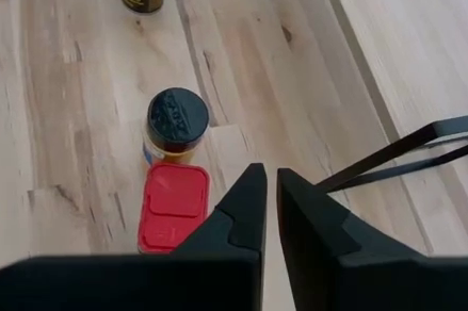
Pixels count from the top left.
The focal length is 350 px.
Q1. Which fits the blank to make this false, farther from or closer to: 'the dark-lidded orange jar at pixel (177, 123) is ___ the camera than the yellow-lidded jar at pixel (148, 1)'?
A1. Farther from

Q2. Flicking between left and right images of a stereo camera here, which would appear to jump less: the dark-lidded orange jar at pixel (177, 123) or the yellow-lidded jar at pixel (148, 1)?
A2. The yellow-lidded jar

